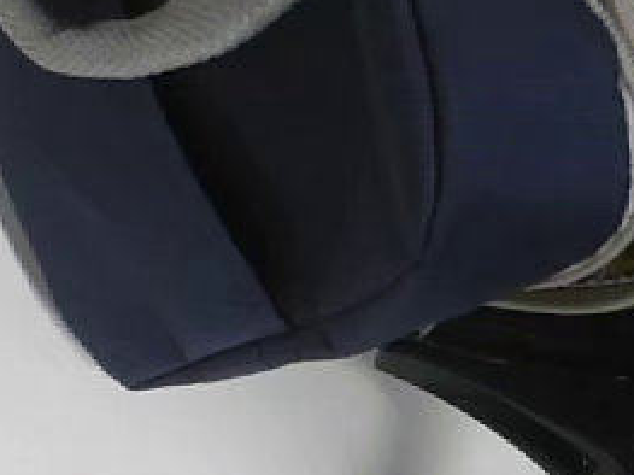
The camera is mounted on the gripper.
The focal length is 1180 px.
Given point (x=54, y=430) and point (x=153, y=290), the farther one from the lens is point (x=54, y=430).
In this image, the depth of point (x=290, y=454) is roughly 39.9 centimetres.
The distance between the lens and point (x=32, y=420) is 36.9 centimetres.
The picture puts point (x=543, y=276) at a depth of 22.5 centimetres.
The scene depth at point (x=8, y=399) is 36.7 centimetres.
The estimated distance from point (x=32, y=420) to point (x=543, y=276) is 20.2 centimetres.
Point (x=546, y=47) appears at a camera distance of 20.2 centimetres.
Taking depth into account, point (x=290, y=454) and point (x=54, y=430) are 8.0 centimetres apart.
